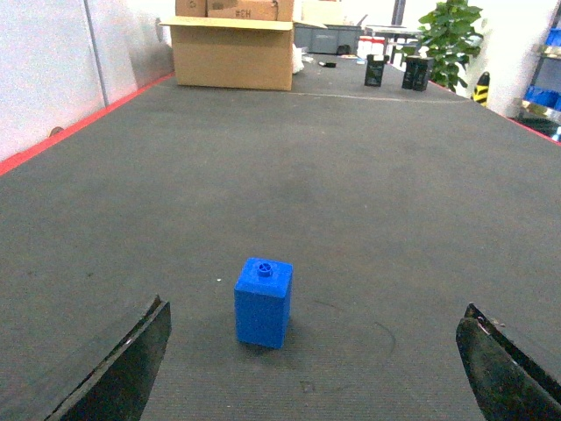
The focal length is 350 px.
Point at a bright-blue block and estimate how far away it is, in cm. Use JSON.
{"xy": [264, 287], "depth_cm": 30.3}
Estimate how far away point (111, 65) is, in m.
1.092
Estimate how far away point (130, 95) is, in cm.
121.9
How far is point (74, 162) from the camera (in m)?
0.697
